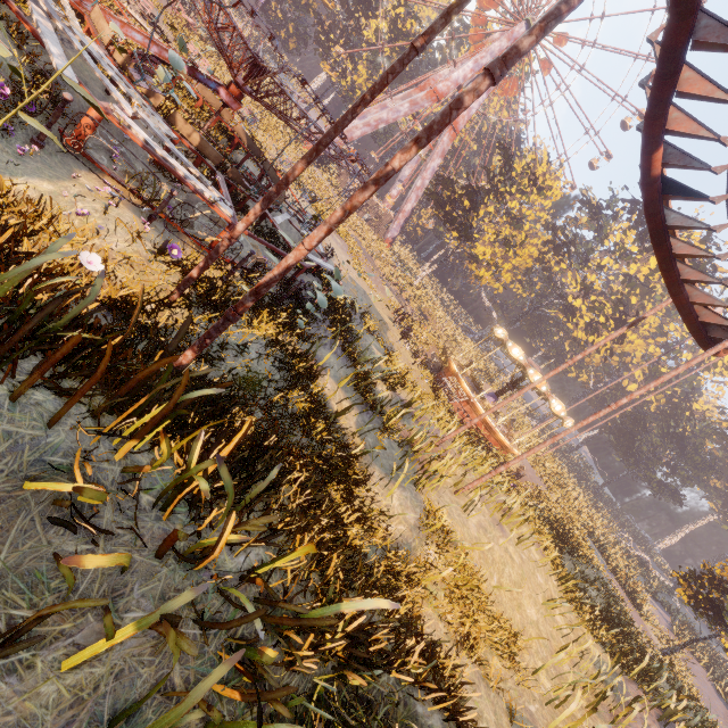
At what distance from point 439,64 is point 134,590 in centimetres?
9078

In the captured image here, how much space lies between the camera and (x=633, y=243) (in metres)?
44.1

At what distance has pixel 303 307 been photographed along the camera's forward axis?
40.2 ft

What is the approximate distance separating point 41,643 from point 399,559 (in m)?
6.53

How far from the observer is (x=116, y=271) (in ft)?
19.5

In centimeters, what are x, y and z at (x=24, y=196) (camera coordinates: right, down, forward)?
(-526, -260, 564)

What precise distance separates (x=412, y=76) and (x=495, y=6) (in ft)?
114

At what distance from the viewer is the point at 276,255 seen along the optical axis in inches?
528

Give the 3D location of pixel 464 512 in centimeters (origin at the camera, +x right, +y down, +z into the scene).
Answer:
(317, 467, 1146)

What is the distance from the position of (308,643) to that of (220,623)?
105cm

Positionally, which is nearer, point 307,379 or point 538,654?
point 307,379

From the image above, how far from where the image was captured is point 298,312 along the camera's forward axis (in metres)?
11.1

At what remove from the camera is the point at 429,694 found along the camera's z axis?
416cm

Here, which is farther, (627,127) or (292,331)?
(627,127)

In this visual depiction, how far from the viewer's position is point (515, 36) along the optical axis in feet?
131

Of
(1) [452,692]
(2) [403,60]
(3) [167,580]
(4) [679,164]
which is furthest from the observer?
(4) [679,164]

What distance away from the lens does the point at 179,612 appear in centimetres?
272

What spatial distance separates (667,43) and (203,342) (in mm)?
8014

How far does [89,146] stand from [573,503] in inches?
1364

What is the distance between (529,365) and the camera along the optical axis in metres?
20.6

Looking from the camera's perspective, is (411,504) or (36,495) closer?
(36,495)

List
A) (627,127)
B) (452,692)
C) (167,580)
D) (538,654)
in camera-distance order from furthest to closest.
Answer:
1. (627,127)
2. (538,654)
3. (452,692)
4. (167,580)

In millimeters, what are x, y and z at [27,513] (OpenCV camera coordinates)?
(-2287, 1018, 2477)
